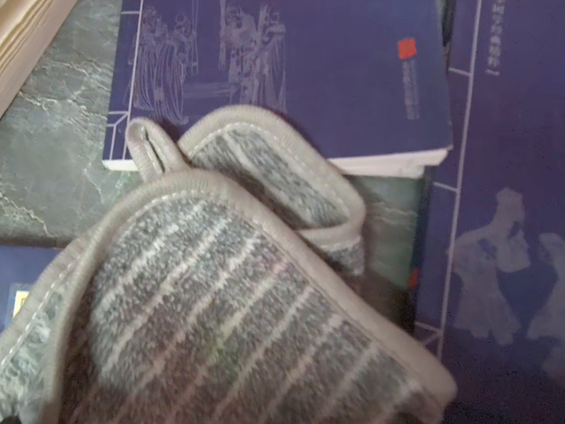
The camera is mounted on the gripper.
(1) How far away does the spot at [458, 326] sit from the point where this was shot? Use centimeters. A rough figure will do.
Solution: Roughly 14 centimeters
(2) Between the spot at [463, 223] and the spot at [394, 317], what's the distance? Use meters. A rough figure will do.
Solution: Roughly 0.04 meters
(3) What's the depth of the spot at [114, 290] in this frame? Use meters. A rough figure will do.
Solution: Roughly 0.10 meters
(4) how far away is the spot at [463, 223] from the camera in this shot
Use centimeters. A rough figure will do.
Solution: Roughly 15 centimeters
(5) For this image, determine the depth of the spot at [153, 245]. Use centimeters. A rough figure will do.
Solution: Roughly 11 centimeters
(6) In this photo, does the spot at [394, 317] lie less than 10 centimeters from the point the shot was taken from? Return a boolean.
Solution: False
